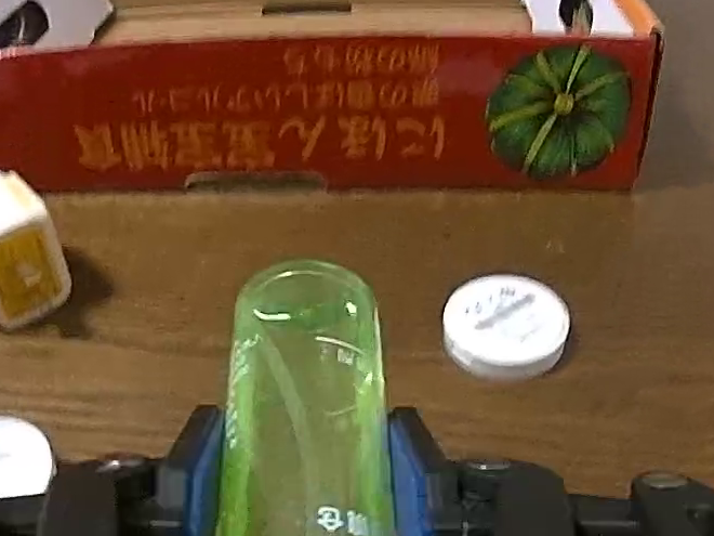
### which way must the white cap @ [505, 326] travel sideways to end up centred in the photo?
left

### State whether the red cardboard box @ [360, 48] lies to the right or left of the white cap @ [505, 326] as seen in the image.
left

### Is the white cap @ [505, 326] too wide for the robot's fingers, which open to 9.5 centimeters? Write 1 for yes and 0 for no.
0

